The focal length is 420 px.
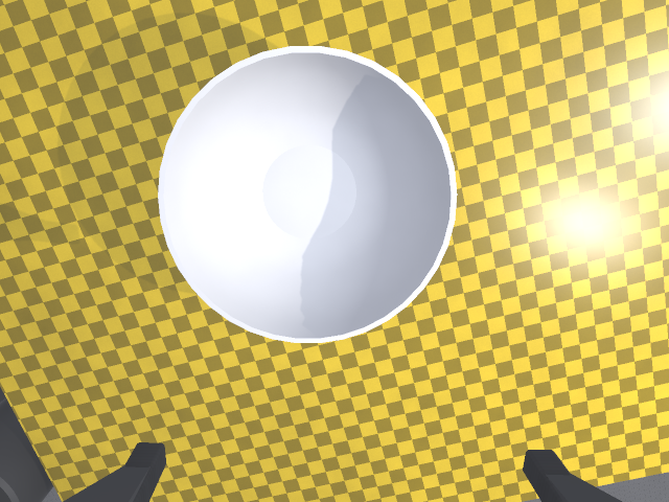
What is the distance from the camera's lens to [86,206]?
0.902 feet

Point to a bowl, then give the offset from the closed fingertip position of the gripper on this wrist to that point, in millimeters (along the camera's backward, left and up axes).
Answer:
[307, 194], offset (-145, 21, 100)

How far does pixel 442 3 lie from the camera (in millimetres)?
252

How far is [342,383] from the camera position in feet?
1.04

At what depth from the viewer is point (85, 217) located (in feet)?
0.91

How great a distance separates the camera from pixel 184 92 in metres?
0.26

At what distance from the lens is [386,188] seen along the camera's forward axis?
0.27 meters

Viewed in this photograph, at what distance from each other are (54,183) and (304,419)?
9.64 inches

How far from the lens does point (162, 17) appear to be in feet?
0.81

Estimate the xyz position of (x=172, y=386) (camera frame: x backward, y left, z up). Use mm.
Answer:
(-313, 123, -103)

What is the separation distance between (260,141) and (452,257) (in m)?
0.15

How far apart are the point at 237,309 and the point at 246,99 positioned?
0.12 metres

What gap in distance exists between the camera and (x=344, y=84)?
0.749 ft

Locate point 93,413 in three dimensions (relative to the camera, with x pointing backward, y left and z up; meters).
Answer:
(-0.317, 0.187, -0.126)

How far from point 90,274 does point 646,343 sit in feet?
1.31
